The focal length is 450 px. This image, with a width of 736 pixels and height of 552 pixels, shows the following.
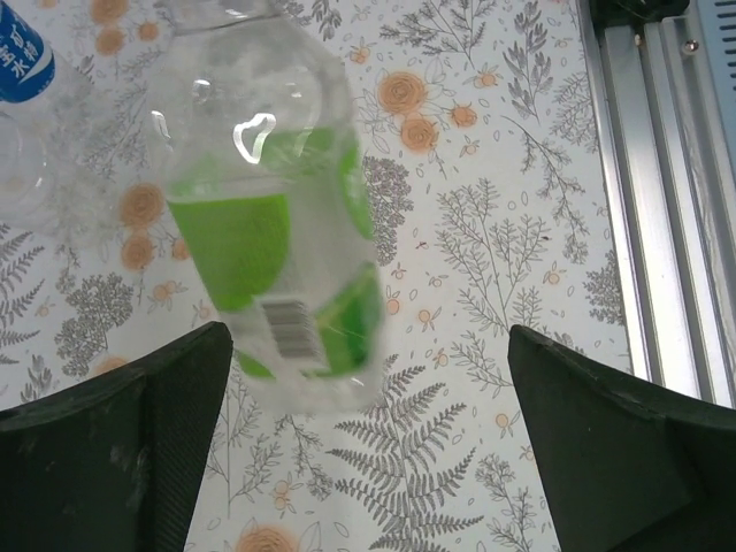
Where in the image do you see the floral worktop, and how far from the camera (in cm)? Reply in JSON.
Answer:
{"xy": [495, 229], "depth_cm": 33.7}

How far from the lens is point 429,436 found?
311 millimetres

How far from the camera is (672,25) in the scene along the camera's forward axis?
14.01 inches

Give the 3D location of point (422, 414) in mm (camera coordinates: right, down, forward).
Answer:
(41, 96, 314)

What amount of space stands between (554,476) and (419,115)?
0.313m

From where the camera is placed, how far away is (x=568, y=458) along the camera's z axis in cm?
10.1

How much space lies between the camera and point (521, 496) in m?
0.295

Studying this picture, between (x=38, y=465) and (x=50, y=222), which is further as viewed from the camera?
(x=50, y=222)

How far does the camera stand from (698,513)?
2.46 inches

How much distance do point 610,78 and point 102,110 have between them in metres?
0.435

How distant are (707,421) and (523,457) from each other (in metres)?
0.258

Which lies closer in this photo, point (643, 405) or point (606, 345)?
point (643, 405)

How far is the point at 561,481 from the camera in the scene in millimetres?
105

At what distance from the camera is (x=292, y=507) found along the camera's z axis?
31.1cm

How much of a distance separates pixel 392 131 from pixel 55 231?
30.0 cm

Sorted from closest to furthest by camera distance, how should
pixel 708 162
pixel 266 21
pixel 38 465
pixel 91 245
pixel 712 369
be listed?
pixel 38 465, pixel 712 369, pixel 708 162, pixel 91 245, pixel 266 21

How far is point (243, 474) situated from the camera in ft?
1.050

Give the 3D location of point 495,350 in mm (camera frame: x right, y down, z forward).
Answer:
(93, 52, 318)

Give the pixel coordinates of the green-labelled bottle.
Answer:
(271, 243)
